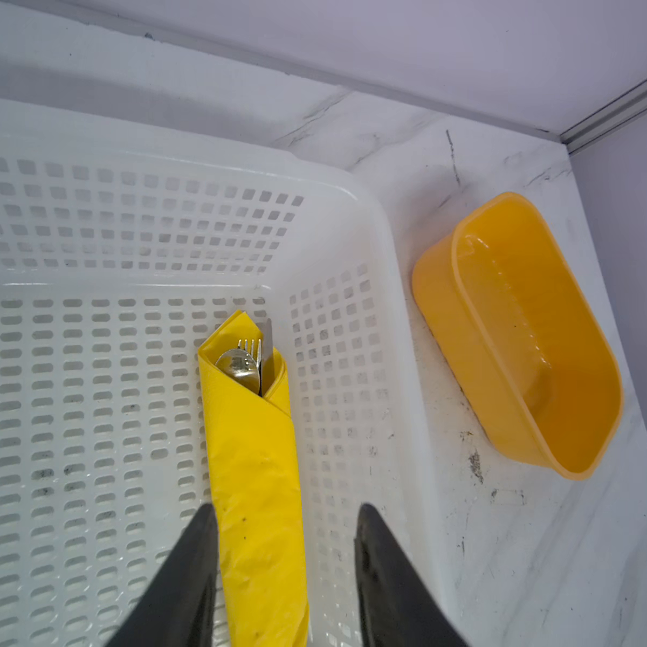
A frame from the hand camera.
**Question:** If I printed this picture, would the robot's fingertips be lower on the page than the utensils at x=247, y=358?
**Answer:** yes

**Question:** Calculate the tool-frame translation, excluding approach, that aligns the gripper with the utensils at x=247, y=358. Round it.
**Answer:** left by 3 centimetres, down by 5 centimetres

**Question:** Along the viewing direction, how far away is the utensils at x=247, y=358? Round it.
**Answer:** 26 centimetres

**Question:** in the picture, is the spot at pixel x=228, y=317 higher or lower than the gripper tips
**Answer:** higher

